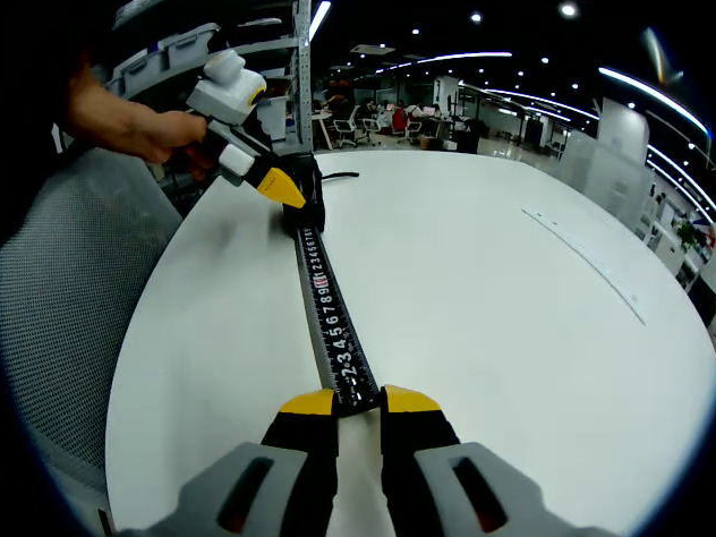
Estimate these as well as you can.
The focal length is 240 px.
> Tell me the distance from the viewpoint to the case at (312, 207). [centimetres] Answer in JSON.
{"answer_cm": 24.6}
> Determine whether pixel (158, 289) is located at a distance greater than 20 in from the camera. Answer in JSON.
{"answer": false}
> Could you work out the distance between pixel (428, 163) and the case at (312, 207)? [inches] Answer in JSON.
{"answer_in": 16.7}
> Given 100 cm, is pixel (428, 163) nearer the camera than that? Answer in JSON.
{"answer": true}
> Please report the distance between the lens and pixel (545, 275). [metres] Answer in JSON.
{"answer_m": 0.210}
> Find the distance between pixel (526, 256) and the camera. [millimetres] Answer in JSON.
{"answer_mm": 238}
